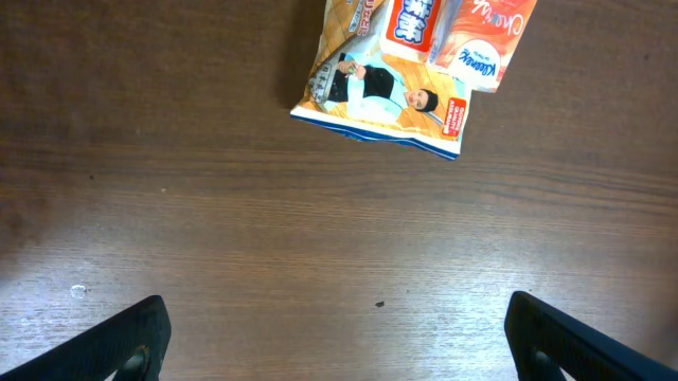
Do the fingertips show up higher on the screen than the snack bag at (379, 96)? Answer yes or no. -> No.
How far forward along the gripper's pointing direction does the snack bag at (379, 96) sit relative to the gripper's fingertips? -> 16.1 cm.
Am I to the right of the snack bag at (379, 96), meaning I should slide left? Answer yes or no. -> No.
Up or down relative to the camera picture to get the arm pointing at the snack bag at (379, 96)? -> Up.
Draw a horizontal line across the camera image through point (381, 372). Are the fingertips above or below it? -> Above.
